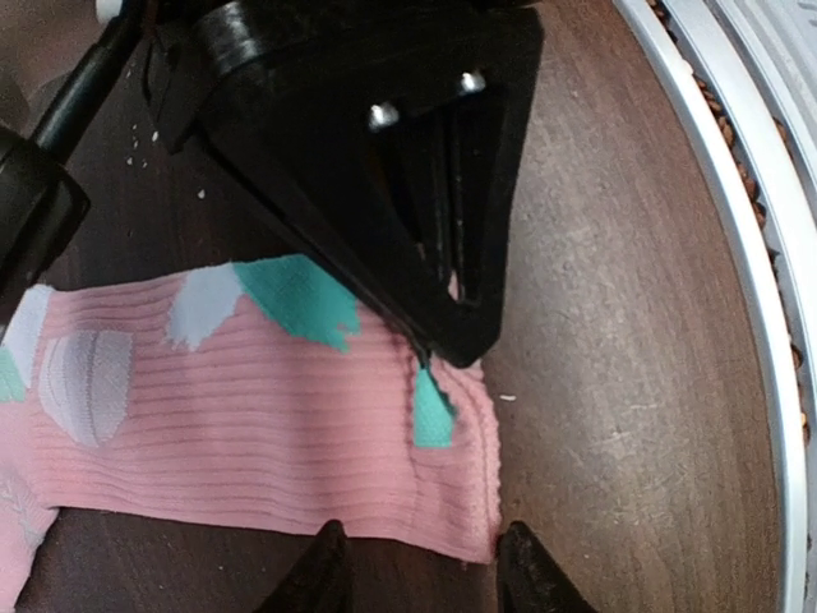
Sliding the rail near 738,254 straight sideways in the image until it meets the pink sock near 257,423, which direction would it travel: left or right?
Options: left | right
left

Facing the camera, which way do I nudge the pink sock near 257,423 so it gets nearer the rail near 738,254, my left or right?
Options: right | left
left

